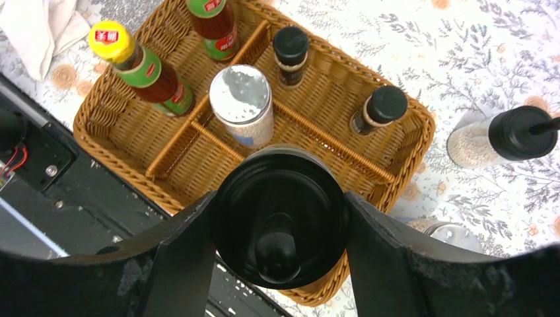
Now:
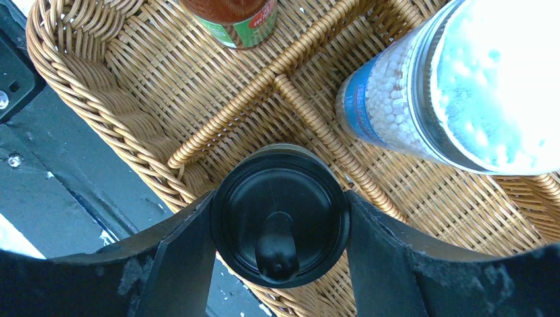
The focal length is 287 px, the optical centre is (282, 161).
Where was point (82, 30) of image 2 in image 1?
[97, 123]
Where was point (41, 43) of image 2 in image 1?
[80, 131]
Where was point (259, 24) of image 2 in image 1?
[178, 101]
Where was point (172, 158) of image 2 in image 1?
[147, 170]
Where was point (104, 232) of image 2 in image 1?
[114, 237]
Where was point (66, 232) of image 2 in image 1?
[91, 242]
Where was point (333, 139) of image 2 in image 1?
[223, 144]
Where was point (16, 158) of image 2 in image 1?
[61, 202]
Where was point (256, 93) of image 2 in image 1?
[183, 133]
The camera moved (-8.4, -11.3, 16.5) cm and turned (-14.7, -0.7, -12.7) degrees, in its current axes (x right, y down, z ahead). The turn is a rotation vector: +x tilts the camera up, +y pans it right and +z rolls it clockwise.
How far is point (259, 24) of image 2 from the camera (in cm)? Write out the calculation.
In image 1: (178, 101)
Lens distortion: small
Corrected for the turn = (178, 101) rotated by (14.7, 0.7, 12.7) degrees = (197, -5)
Shift in x = 197 - 259 = -62 px
Pixels from centre = 197 - 282 = -85 px
Depth = (focal length * move right - pixels from centre * move ahead) / shift = (287 * (-8.4) - (-85) * 16.5) / (-62) = (-2410.8 - (-1402.5)) / (-62) = -1008.3 / (-62) = 16.3 cm
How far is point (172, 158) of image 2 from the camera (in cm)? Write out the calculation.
In image 1: (147, 170)
Lens distortion: small
Corrected for the turn = (147, 170) rotated by (14.7, 0.7, 12.7) degrees = (156, 65)
Shift in y = 65 - 158 = -93 px
Pixels from centre = 65 - 161 = -96 px
Depth = (focal length * move down - pixels from centre * move ahead) / shift = (287 * (-11.3) - (-96) * 16.5) / (-93) = (-3243.1 - (-1584)) / (-93) = -1659.1 / (-93) = 17.8 cm
